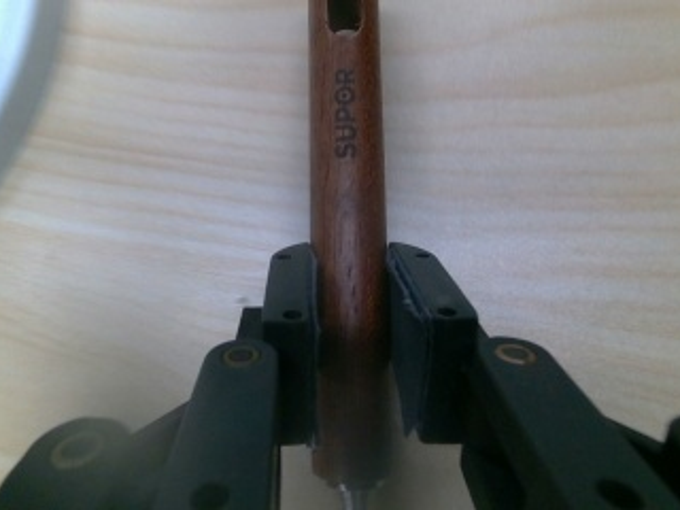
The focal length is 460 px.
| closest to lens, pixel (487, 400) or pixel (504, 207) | pixel (487, 400) |
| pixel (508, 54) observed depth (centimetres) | 13 |
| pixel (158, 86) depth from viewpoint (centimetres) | 13 |
